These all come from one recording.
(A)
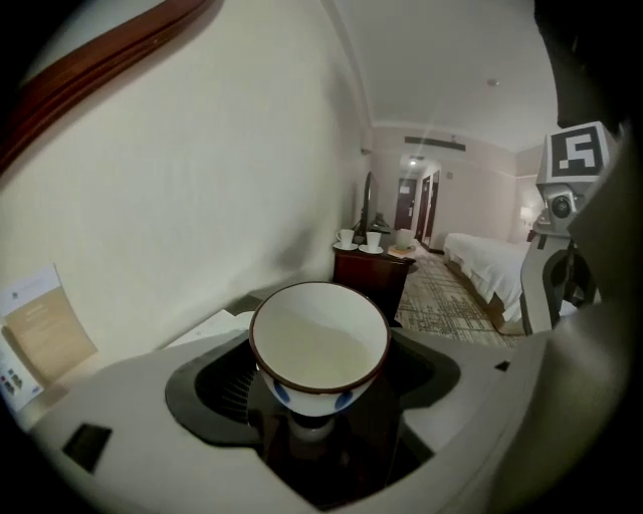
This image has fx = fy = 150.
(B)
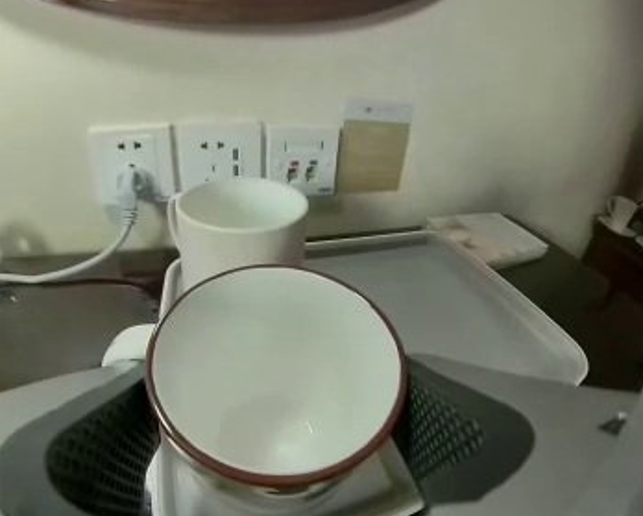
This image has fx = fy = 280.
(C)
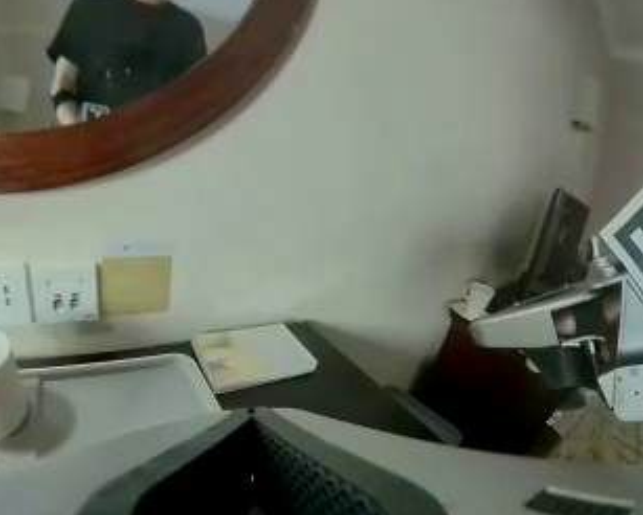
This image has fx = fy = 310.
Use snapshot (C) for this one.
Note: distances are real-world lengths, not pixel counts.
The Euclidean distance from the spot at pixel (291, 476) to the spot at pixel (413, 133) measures seventy-one centimetres.
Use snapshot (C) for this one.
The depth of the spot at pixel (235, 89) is thirty-eight centimetres.
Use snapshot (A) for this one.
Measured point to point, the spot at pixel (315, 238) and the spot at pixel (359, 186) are one hundred thirty-seven centimetres apart.
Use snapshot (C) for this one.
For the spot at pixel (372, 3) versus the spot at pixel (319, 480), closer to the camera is the spot at pixel (319, 480).
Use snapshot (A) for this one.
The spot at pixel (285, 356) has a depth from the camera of eight centimetres.
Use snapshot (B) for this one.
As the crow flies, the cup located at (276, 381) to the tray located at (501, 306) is twenty-six centimetres.
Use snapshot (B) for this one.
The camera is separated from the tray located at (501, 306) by twenty-seven centimetres.
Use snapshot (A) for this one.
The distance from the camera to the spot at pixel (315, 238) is sixty-six centimetres.
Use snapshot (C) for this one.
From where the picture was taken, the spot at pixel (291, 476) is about eight centimetres away.
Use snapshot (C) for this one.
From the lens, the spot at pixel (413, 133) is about sixty-seven centimetres away.
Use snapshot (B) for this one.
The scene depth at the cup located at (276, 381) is ten centimetres.
